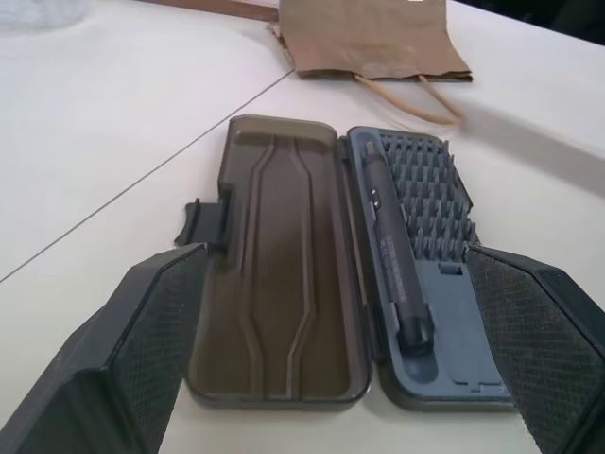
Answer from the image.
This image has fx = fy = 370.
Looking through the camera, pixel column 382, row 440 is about 15.5 cm away.
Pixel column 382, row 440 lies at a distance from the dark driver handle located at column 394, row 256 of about 8.4 cm.
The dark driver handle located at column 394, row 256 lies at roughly 19.3 cm from the camera.
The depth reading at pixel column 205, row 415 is 15.2 cm.
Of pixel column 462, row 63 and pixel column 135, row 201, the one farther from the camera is pixel column 462, row 63.
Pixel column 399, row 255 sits 19.3 cm from the camera.
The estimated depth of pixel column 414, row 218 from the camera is 22.0 cm.
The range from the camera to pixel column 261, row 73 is 35.6 cm.
